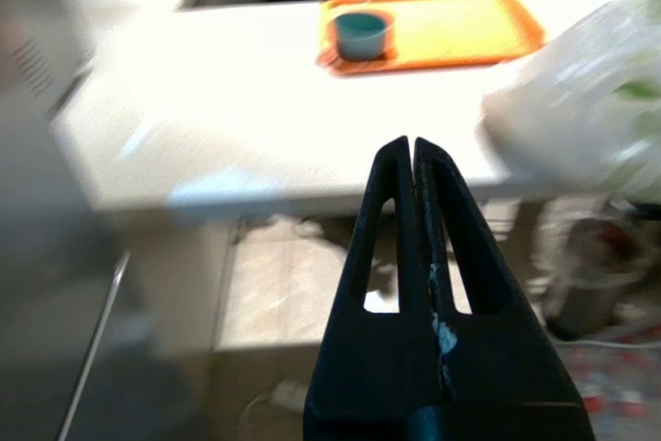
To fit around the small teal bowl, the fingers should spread 8.5 cm.
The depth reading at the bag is 57.3 cm.
